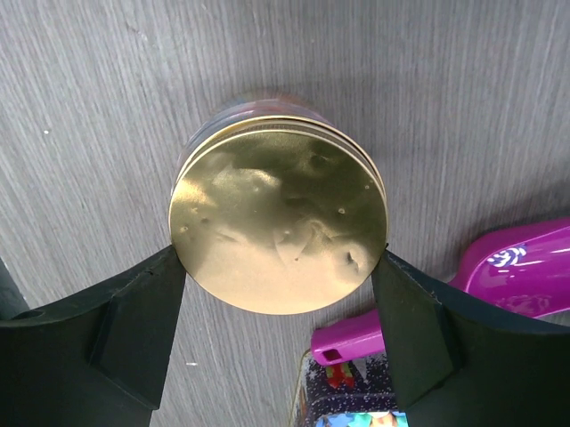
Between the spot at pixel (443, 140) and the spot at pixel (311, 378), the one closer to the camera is the spot at pixel (443, 140).
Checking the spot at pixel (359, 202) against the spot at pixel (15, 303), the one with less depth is the spot at pixel (359, 202).
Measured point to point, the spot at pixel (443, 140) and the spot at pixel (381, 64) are 60mm apart.
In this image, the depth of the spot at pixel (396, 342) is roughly 116mm.
